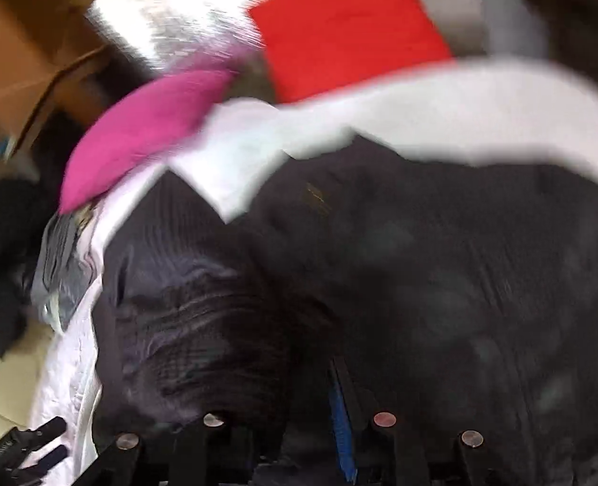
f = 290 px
i need the depth for the spot at pixel column 95, row 226
In centimetres, please. Just the number.
=> 52.5
How far does the camera sit from the spot at pixel column 387, row 298? In centimetres, please. Just the number.
=> 16.6
Could you figure out which of the spot at pixel column 208, row 43 and the spot at pixel column 223, row 423 is farther away?
=> spot at pixel column 208, row 43
The spot at pixel column 501, row 235 — depth? In centimetres, please. Just the number.
=> 14.7
Range to the spot at pixel column 244, row 364? In centimetres, please. Just the number.
=> 10.7
What's the range from the camera to the spot at pixel column 339, row 91? In centimetres, please. Just the number.
=> 43.6
Estimate the true distance between the spot at pixel column 244, row 364 and the spot at pixel column 223, row 423. In centimetres, please. Just the number.
=> 3.8
